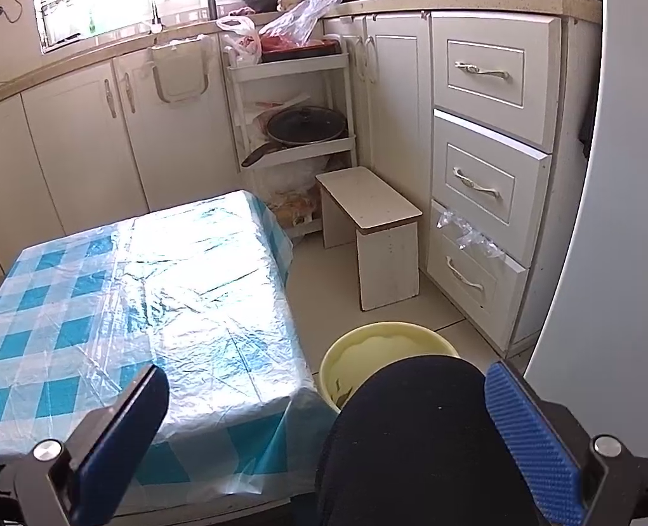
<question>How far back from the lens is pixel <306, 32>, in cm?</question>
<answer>Roughly 104.8 centimetres.</answer>
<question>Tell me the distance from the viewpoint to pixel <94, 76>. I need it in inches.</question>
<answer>Close to 40.8 inches.</answer>
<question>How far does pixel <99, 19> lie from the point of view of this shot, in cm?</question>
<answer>Maybe 134.4 centimetres.</answer>
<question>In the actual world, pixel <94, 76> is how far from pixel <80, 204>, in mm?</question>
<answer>I'd say 478 millimetres.</answer>
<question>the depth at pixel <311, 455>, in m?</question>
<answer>It's roughly 0.313 metres from the lens.</answer>
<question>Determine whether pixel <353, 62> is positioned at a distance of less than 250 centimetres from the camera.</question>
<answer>Yes</answer>
